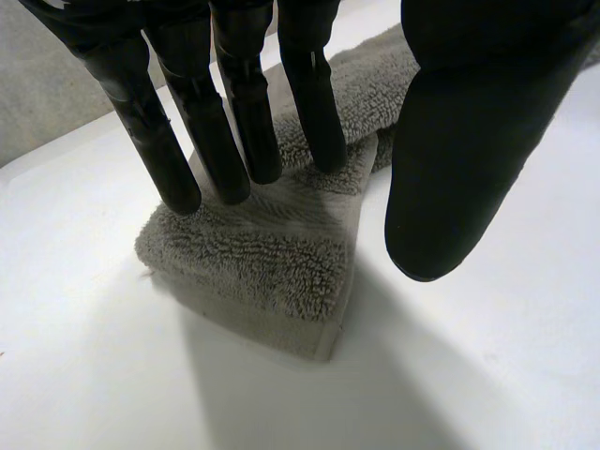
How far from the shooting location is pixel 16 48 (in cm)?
58.8

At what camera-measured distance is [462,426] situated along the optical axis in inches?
5.07

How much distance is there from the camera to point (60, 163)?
0.513m

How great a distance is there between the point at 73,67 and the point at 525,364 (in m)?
0.759

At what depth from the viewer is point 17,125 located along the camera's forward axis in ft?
2.078

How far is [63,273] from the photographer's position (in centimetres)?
27.0

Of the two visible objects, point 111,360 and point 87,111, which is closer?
point 111,360

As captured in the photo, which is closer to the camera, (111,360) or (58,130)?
(111,360)

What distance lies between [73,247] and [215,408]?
21.9cm

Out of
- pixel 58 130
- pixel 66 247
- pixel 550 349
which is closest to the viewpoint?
pixel 550 349

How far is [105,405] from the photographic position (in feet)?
0.537

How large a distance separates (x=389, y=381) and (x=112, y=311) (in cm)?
16.0

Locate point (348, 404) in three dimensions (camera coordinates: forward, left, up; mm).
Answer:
(140, -18, -68)

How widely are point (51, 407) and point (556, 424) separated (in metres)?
0.212

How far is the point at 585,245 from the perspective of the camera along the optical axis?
0.558 ft

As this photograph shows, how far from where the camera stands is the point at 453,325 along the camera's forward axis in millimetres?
154

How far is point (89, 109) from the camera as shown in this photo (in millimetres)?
668

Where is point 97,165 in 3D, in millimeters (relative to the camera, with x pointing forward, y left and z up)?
(444, 248, 76)

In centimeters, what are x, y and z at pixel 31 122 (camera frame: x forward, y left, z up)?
(64.0, 47.3, 18.6)

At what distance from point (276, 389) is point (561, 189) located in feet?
0.587

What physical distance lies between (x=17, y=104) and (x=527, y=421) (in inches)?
31.40

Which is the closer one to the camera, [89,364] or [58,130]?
[89,364]

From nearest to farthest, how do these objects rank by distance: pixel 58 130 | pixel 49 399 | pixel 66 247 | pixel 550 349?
pixel 550 349, pixel 49 399, pixel 66 247, pixel 58 130
